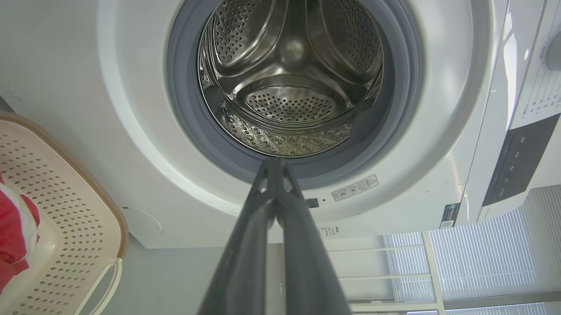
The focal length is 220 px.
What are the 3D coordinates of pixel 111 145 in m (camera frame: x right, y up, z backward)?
(-0.285, 0.011, -0.362)

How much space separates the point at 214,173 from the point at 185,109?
130 millimetres

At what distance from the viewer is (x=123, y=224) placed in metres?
0.394

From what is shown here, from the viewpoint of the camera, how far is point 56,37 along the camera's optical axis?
0.883 ft

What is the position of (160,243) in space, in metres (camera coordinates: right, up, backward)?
(-0.294, -0.228, -0.532)

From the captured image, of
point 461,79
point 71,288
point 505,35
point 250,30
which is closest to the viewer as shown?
point 505,35

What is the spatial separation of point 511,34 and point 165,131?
0.476 metres

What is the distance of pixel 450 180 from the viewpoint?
334mm

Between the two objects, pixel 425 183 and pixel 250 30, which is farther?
pixel 250 30

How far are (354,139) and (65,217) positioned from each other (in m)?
0.542

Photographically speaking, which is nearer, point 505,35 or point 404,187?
point 505,35

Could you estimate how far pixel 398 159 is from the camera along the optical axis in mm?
342

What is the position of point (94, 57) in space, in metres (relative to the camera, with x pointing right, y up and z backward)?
(-0.246, 0.125, -0.280)

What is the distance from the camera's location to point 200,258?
2.609 feet

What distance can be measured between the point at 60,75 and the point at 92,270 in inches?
12.63

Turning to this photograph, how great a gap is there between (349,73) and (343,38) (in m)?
0.095

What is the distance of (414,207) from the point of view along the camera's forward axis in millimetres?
371

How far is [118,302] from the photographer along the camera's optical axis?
49.3cm

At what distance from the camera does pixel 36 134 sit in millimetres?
294

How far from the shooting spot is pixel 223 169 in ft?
1.282

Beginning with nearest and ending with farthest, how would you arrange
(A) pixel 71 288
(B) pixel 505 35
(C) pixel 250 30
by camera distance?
(B) pixel 505 35
(A) pixel 71 288
(C) pixel 250 30

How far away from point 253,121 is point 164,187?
0.391 meters

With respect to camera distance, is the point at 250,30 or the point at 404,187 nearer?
the point at 404,187
